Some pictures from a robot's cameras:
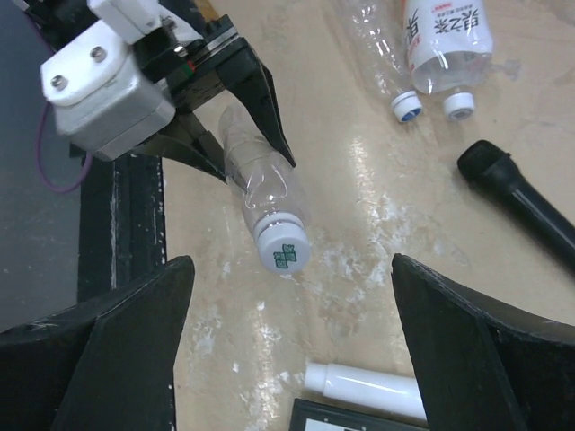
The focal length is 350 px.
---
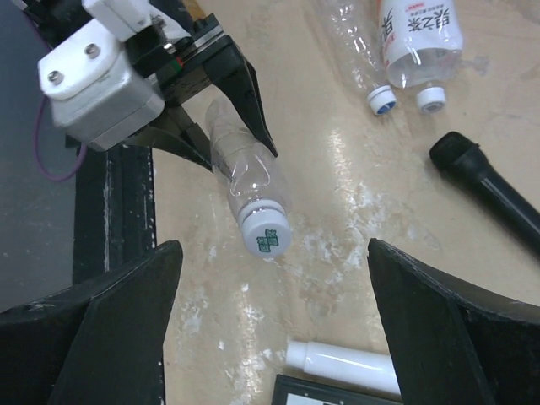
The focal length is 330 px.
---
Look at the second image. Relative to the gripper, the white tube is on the right.
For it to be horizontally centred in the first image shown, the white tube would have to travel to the left.
